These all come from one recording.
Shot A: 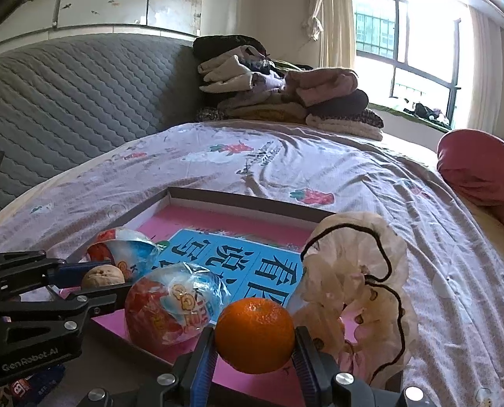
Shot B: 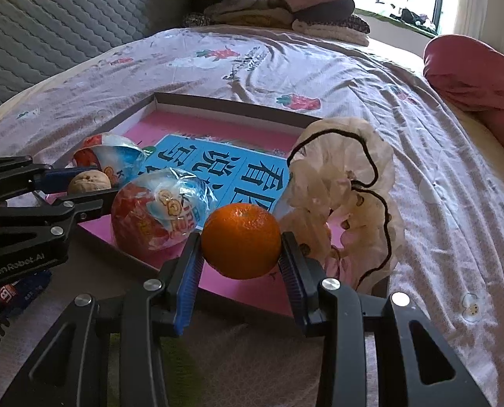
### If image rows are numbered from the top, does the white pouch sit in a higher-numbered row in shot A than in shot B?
yes

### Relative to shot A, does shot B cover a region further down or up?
down

